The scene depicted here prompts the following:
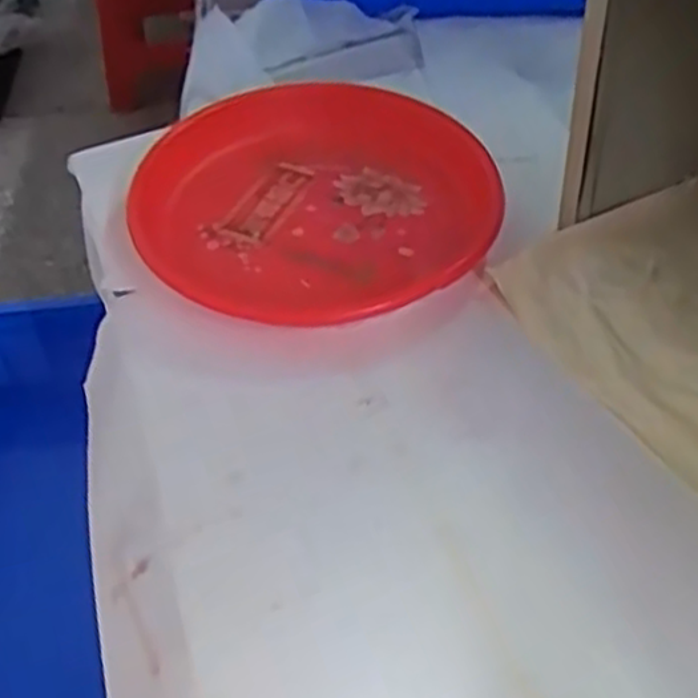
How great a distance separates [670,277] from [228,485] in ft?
0.946

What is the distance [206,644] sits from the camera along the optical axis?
40.5 centimetres

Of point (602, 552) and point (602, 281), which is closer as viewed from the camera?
point (602, 552)

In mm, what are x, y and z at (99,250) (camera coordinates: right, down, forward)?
(-166, -65, 594)

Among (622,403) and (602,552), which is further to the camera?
(622,403)

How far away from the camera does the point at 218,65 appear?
2.477ft

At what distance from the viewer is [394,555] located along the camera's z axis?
1.396 ft

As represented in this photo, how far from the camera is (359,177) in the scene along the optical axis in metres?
0.615

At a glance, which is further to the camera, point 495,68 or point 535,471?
point 495,68

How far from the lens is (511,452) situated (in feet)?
1.546

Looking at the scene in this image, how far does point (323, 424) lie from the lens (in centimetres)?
47.6

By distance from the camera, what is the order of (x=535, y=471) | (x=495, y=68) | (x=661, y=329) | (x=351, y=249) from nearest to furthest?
(x=535, y=471) → (x=661, y=329) → (x=351, y=249) → (x=495, y=68)

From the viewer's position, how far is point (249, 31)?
74.8 centimetres

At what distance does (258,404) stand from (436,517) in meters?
0.114

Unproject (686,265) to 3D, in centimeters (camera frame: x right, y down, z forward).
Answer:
(20.4, -5.1, 54.0)

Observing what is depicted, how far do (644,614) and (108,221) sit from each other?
401 millimetres

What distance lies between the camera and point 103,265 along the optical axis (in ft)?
1.923

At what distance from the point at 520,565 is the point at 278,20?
51.7 centimetres

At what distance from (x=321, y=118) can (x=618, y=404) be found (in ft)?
1.009

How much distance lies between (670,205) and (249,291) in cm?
27.2

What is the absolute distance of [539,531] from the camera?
0.439 meters

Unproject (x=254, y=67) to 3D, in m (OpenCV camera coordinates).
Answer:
(-0.080, -0.240, 0.756)

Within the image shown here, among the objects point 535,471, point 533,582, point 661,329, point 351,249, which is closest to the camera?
point 533,582
